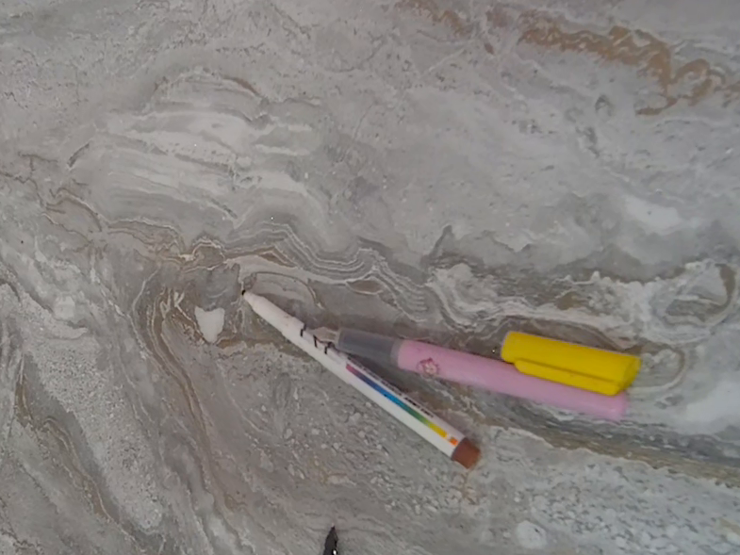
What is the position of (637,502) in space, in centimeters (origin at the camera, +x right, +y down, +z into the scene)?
(8.9, 7.5, 24.5)

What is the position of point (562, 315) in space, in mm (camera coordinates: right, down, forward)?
(65, 15, 257)

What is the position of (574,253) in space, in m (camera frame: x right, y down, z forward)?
(0.068, -0.006, 0.256)

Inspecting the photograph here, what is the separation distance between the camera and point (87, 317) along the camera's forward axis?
379 millimetres

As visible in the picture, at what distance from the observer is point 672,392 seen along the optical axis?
242 millimetres

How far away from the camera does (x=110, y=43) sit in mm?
369

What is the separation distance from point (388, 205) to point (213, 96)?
0.376 ft

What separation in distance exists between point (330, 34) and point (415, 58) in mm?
43

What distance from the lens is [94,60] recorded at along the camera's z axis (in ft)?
1.229

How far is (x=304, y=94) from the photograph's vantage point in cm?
30.8

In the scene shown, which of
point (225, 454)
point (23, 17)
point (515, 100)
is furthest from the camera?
point (23, 17)

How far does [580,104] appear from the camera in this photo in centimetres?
25.7

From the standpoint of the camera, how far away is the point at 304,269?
1.005 ft

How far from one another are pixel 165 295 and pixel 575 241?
0.207 metres

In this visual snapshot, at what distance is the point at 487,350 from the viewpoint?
10.55 inches

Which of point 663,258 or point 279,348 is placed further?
point 279,348

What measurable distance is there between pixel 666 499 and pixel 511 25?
167mm

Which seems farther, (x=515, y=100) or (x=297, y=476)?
(x=297, y=476)

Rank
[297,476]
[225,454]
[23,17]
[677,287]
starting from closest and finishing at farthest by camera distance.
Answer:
[677,287]
[297,476]
[225,454]
[23,17]

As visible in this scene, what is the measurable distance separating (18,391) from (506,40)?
37.1cm

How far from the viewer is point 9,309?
41.9cm

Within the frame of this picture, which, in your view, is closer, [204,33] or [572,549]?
[572,549]

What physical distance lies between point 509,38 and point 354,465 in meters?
0.173
